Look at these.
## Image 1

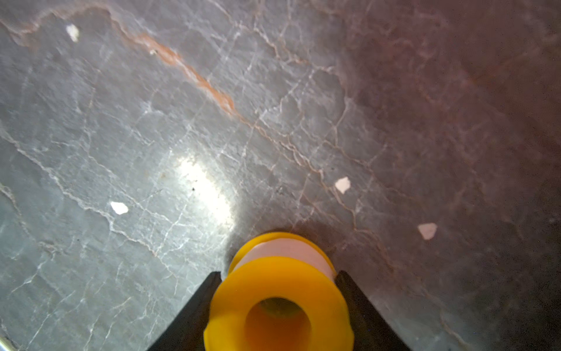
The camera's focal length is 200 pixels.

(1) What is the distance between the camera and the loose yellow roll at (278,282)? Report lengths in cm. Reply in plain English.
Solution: Depth: 7.5 cm.
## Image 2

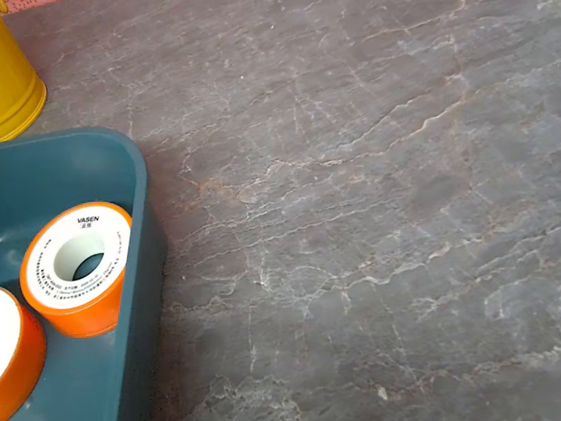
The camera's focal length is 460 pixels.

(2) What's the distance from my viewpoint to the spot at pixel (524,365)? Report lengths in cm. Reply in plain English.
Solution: About 21.8 cm.
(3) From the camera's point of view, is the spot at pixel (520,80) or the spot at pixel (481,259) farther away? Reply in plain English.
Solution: The spot at pixel (520,80).
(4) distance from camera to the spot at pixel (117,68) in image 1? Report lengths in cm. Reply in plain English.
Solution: The depth is 9.2 cm.
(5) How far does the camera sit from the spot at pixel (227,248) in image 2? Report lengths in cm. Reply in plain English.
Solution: I'd say 27.5 cm.
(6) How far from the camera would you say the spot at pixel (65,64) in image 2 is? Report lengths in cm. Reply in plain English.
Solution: The camera is 41.7 cm from the spot at pixel (65,64) in image 2.
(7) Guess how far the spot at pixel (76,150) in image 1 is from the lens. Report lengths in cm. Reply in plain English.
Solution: Estimated at 9.9 cm.
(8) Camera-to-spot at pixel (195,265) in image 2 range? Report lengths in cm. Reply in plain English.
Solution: Looks like 27.0 cm.
